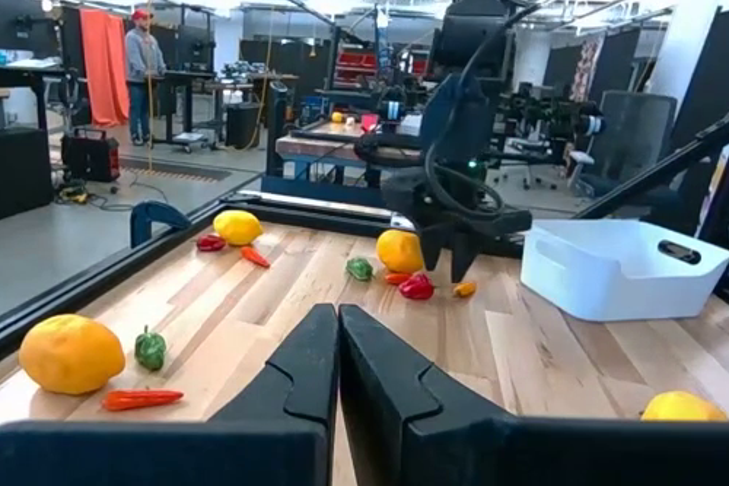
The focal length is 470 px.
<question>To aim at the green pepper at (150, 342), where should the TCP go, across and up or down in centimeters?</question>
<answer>13.5 centimeters left, then 15.6 centimeters down</answer>
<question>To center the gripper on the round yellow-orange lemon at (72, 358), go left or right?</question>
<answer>left</answer>
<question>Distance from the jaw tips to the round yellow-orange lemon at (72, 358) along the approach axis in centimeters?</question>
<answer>roughly 19.5 centimeters</answer>
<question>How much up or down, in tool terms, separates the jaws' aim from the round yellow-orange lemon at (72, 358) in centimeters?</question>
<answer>13.7 centimeters down</answer>
